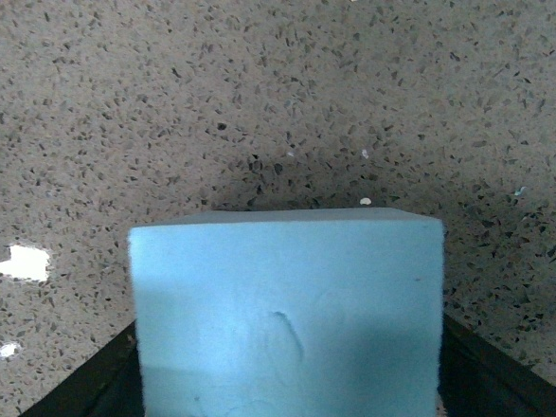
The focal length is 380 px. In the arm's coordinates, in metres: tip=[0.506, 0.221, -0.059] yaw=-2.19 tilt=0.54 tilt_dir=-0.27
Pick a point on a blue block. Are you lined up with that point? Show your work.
Blue block: pixel (289, 326)
Where the gripper would land: (283, 316)
Offset right in the picture ≈ 0.005 m
Offset up in the picture ≈ 0.006 m, ignoring height (the point only appears below the landing spot because of the viewpoint)
Picture right, in the arm's axes = (cos(yaw), sin(yaw)) = (cos(-2.19), sin(-2.19)) = (-0.580, -0.814)
Picture up, in the arm's axes = (-sin(yaw), cos(yaw)) = (0.814, -0.580)
Move = offset right * picture right + offset up * picture up = 0.005 * (-0.580, -0.814) + 0.006 * (0.814, -0.580) = (0.002, -0.008) m
Target = tip + move = (0.506, 0.221) + (0.002, -0.008) = (0.508, 0.213) m
Length of the move = sqrt(0.002^2 + (-0.008)^2) = 0.008 m
Lined up (within 0.02 m)? 0.008 < 0.02, so yes
